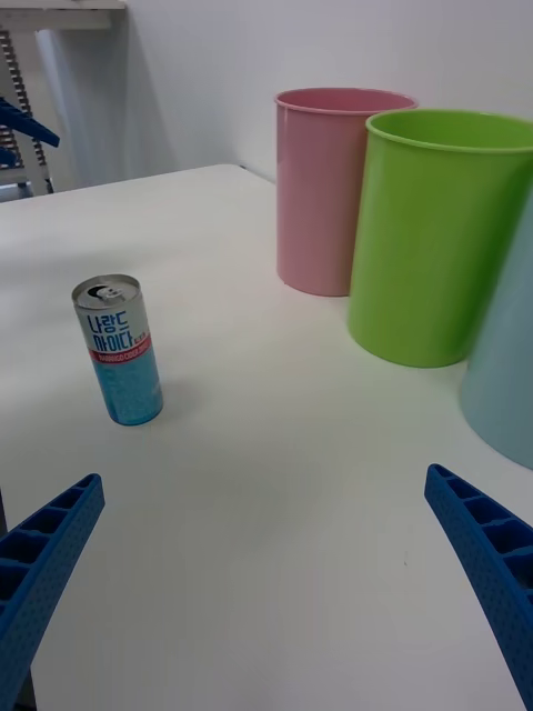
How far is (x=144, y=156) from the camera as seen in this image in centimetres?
154.4

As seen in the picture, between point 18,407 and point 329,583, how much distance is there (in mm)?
325

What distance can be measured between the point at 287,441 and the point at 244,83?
2.825 feet

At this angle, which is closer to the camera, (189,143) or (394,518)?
(394,518)

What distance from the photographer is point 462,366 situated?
1.537ft

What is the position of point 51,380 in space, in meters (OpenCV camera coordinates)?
(-0.217, 0.023, 0.449)

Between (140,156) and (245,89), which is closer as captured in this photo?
(245,89)

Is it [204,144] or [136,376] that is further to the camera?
[204,144]

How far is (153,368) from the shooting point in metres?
0.381

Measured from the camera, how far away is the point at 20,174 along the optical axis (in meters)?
2.395

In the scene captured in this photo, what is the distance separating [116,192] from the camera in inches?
34.88

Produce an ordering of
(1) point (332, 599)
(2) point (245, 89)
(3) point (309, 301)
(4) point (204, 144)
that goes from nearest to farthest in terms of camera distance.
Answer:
(1) point (332, 599) → (3) point (309, 301) → (2) point (245, 89) → (4) point (204, 144)

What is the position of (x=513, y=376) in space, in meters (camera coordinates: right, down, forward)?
(0.198, 0.014, 0.341)

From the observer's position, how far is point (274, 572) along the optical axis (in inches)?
11.72

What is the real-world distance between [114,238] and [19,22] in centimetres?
104.8

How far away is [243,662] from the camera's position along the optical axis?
25.6cm

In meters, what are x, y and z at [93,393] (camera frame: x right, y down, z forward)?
(-0.167, 0.035, 0.433)

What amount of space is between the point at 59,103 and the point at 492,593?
286.0 cm

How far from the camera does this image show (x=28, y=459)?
0.370 meters

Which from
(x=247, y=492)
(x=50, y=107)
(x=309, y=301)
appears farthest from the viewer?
(x=50, y=107)

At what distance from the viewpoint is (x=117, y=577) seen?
0.294 meters

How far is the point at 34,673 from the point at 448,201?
43.6 cm

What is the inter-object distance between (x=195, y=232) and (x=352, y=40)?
383mm
